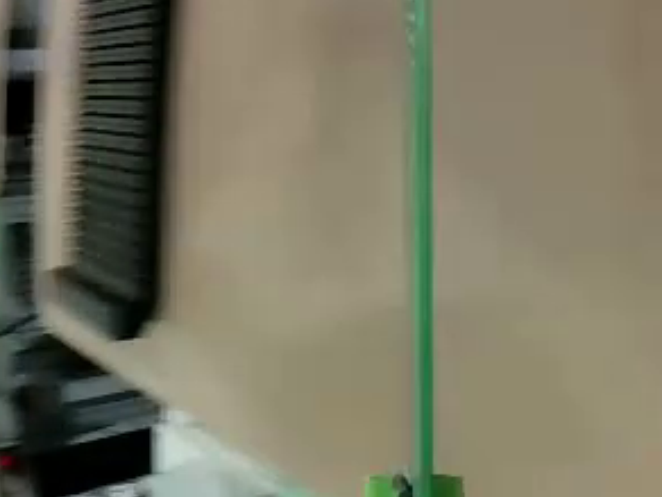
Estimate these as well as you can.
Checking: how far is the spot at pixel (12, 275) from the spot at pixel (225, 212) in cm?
145.4
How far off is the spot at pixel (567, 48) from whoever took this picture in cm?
37.8
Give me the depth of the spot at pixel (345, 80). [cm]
50.9
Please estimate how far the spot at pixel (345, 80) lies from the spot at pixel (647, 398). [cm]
27.1
